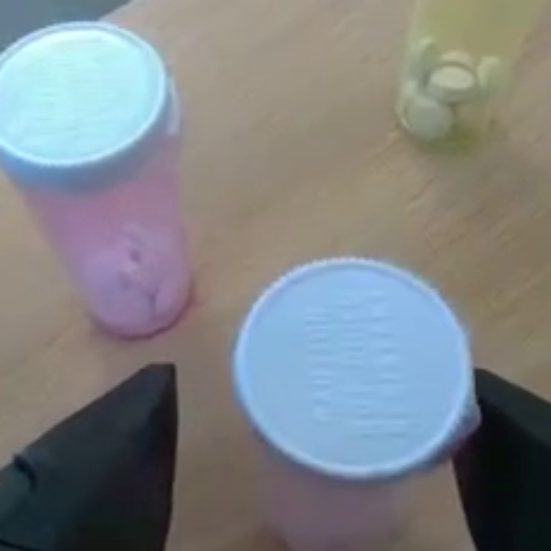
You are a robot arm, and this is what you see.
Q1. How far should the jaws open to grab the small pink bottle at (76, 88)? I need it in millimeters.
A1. ~23 mm

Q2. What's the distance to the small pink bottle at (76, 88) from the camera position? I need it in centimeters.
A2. ~10.2 cm

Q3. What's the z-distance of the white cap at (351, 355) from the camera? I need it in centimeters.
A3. ~8.4 cm

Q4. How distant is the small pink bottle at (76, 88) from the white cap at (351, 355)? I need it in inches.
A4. ~2.0 in

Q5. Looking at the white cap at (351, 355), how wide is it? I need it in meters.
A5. ~0.026 m

